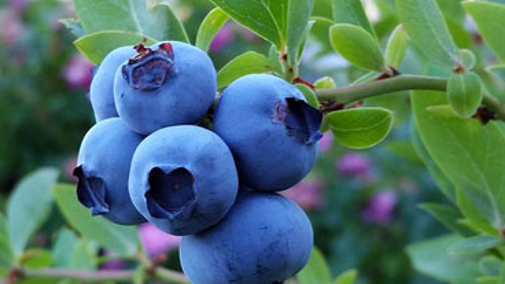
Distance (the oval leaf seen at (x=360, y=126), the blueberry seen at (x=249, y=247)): 2.5 centimetres
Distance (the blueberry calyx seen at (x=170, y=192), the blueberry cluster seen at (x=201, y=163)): 0.5 centimetres
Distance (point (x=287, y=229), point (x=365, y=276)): 47.2 centimetres
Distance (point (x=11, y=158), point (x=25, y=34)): 8.2 centimetres
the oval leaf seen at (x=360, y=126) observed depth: 16.4 centimetres
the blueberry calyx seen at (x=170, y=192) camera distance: 14.9 centimetres
